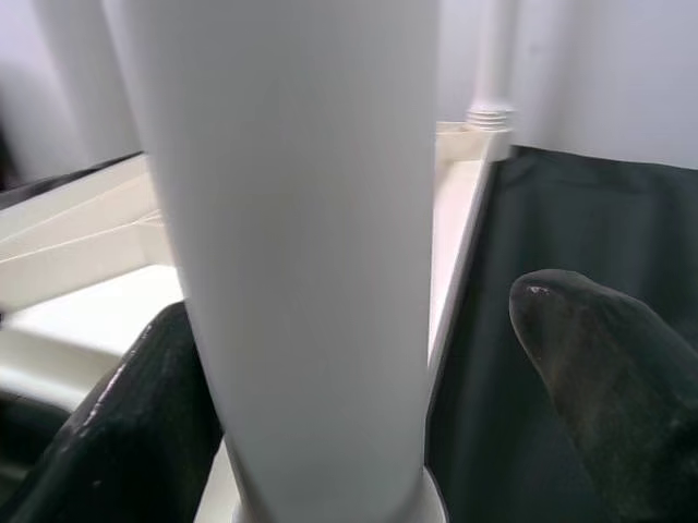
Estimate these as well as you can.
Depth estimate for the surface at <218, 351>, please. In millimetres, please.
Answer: ~61 millimetres
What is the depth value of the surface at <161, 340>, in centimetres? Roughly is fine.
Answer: ~7 centimetres
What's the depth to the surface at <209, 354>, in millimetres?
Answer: ~63 millimetres
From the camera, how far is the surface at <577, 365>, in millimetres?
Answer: ~74 millimetres
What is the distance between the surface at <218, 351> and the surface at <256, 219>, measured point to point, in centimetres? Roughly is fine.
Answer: ~2 centimetres
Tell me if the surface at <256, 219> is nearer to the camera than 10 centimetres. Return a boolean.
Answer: true
